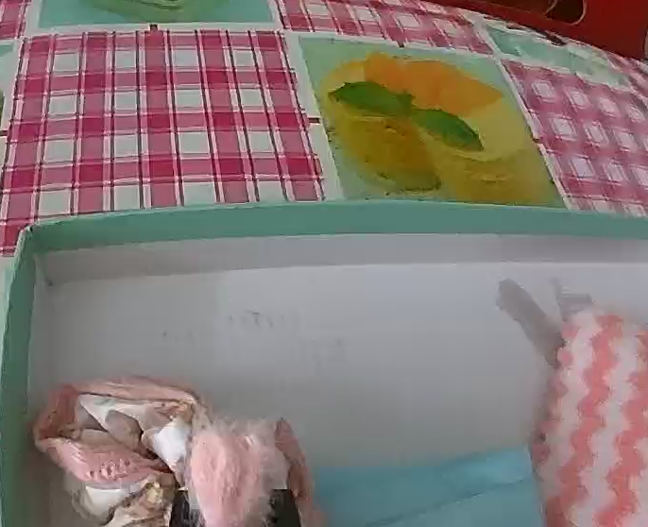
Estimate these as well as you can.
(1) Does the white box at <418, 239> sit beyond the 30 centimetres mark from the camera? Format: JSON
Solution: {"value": false}
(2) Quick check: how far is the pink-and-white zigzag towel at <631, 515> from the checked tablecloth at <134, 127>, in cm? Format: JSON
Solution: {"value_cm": 21.7}
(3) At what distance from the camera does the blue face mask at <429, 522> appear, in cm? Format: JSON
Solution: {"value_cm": 13.6}
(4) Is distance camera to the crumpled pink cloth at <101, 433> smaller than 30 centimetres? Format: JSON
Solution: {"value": true}
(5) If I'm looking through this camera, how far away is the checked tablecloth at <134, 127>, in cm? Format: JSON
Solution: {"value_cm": 21.7}
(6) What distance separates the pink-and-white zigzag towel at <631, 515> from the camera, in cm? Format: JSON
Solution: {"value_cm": 13.4}
